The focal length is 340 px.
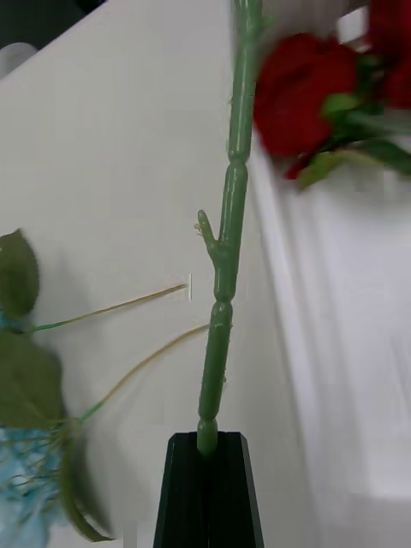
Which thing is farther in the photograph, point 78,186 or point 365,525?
point 78,186

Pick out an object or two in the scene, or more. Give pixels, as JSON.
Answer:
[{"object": "knobbly green rose stem", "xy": [224, 282]}]

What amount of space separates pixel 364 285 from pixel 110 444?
0.283 meters

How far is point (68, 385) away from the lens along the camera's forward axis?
14.50 inches

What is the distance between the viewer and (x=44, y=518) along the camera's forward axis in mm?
302

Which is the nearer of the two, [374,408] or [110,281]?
[374,408]

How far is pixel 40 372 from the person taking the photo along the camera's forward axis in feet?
1.178

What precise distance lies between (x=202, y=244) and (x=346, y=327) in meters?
0.138

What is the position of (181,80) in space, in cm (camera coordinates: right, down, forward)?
(-1.9, -18.9, 32.5)

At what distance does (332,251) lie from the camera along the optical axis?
249 millimetres

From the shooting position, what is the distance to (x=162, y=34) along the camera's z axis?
0.337m

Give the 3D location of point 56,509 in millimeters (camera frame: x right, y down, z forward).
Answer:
(-135, 219, 311)

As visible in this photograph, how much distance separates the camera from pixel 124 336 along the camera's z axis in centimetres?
33.8

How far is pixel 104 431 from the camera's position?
0.344 meters

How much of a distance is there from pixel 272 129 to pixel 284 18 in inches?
2.96

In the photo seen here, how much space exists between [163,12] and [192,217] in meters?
0.218

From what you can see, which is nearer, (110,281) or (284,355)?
(284,355)

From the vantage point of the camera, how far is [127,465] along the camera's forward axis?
1.080 ft
